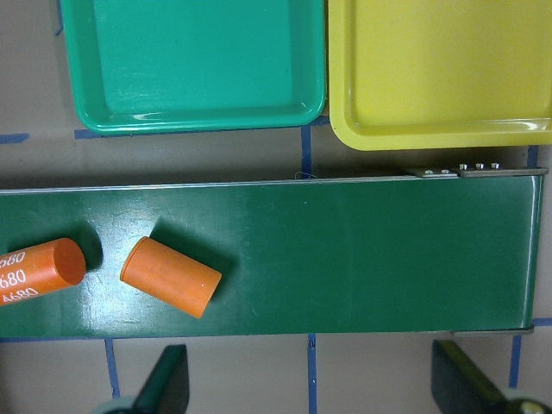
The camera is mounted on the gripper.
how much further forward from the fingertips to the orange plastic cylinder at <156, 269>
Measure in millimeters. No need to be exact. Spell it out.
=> two hundred millimetres
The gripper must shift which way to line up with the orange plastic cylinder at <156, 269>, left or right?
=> left
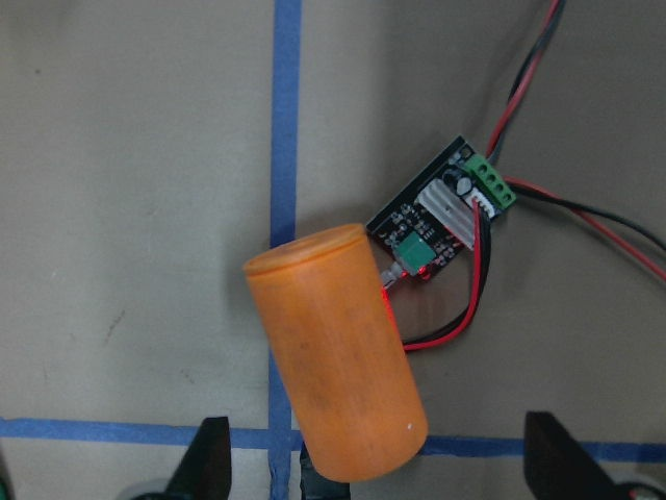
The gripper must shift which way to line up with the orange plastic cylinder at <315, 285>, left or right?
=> left
